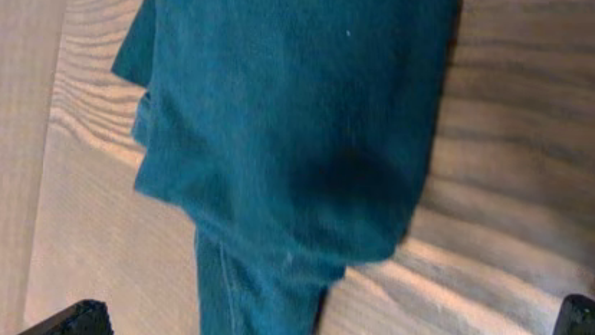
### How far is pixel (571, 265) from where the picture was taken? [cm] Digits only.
10.6

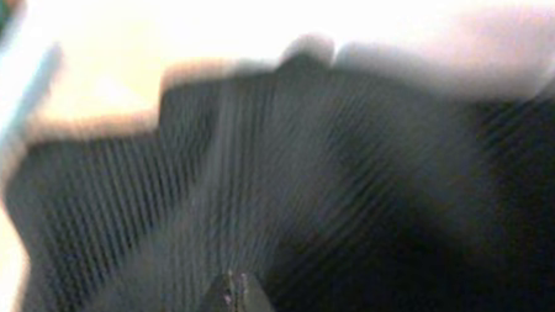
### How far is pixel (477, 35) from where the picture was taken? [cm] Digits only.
25.8

